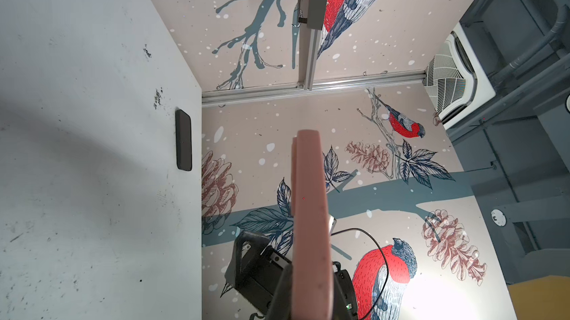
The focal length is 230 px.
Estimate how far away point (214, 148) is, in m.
0.84
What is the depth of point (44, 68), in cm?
25.9
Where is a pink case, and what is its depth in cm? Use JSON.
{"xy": [312, 290], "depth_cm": 6.2}
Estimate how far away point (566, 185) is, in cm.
213.0
